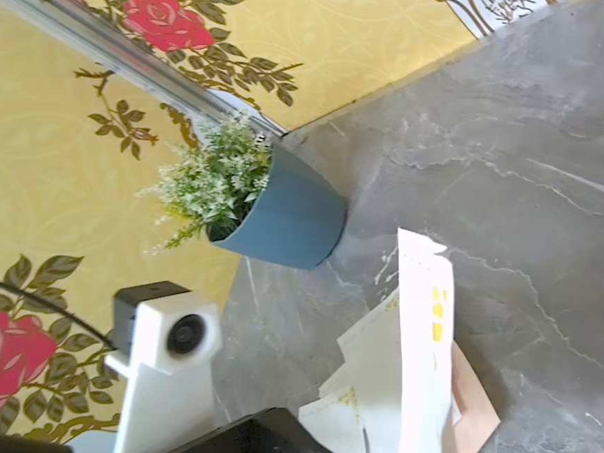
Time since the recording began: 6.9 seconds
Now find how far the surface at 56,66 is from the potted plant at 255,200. ~41.5 centimetres
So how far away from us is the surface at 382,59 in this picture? ~64.9 centimetres
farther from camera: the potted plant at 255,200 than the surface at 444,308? Yes
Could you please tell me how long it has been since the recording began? 6.9 seconds
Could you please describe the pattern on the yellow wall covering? It has a pattern of pinkish-red flowers with brownish leaves.
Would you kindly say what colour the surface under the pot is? The surface is grey with pale, marble-like veins.
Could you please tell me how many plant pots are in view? There is one plant pot in view.
